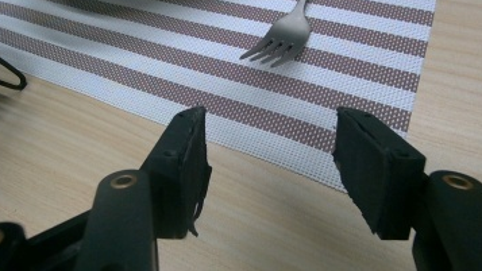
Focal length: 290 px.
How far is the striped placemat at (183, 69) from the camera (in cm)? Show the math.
Actual size ≈ 24.4 cm
Endpoints: (23, 69), (420, 69)
Apparent size = 420 − 23 = 397 px
Depth = focal length × actual size / apparent size = 290 × 24.4 / 397 = 17.8 cm
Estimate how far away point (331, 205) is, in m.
0.128
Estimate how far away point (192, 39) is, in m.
0.185
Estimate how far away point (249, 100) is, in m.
0.158
